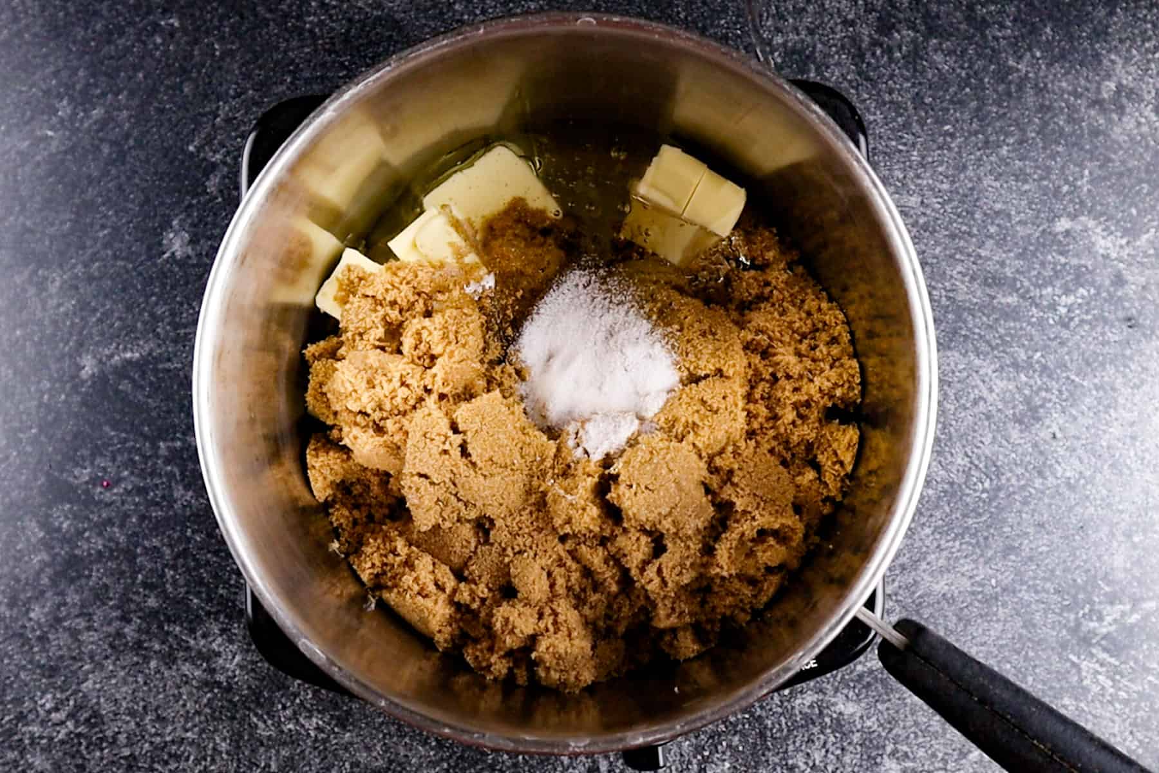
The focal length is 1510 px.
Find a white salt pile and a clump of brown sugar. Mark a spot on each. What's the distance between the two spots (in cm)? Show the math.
White salt pile: pixel (593, 365), depth: about 50.7 cm
Clump of brown sugar: pixel (552, 505), depth: about 48.7 cm
Difference across the image: about 4.7 cm
Depth difference = 50.7 - 48.7 = 2.0 cm
Distance = sqrt(difference across the image^2 + depth difference^2) = sqrt(4.7^2 + 2.0^2) = 5.1 cm
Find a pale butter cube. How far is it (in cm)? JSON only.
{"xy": [490, 188], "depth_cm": 52.3}
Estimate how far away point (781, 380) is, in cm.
49.3
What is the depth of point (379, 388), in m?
0.490
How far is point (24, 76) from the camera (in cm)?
57.0
